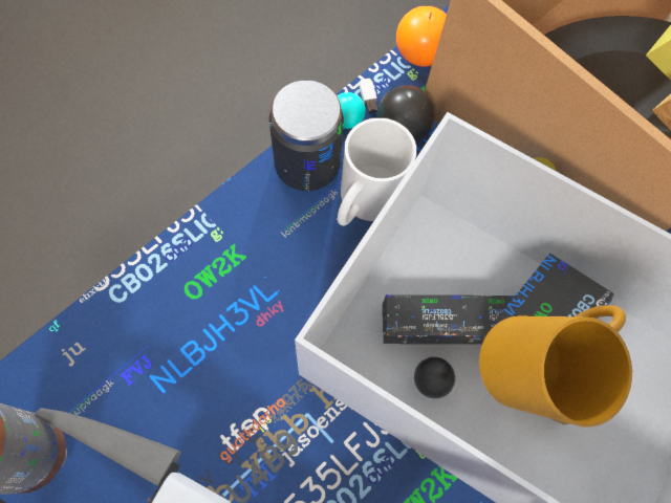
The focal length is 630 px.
Please report the distance between the lens and the mug at x=375, y=159. Tell me briefly.
From the viewpoint of this photo, the mug at x=375, y=159 is 0.75 m away.

Is the jar at x=306, y=134 set back farther from the camera than the plug at x=368, y=95? Return a boolean.
false

How far away from the viewer does pixel x=464, y=20 sit? Tell me briefly.
Pixel x=464, y=20 lies at roughly 0.62 m from the camera.

